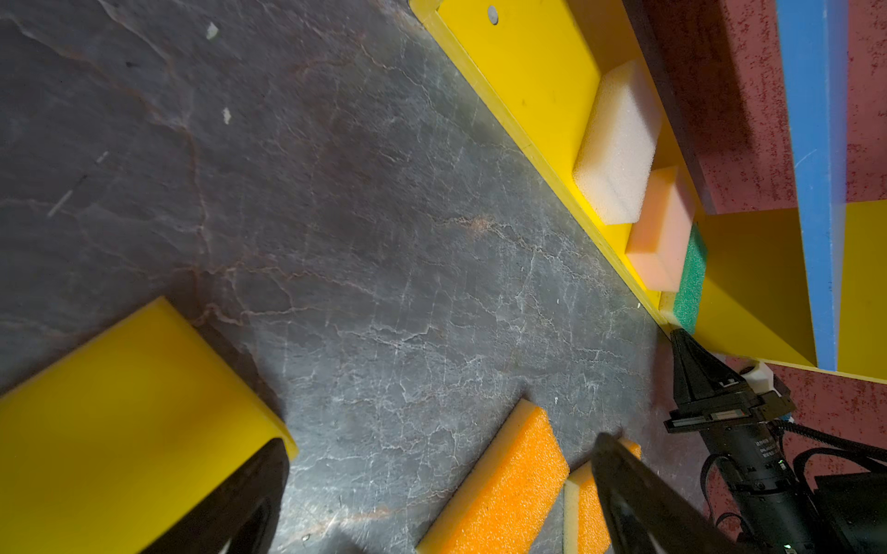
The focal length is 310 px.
The lateral move that lines the hand up with the orange sponge at (586, 502) is 0.130 m to the right.
For the fingers to line up with the green sponge at (679, 304), the hand should shift 0.283 m to the right.
To line the gripper up with the orange sponge at (586, 502) in its own frame, it must move 0.200 m down.
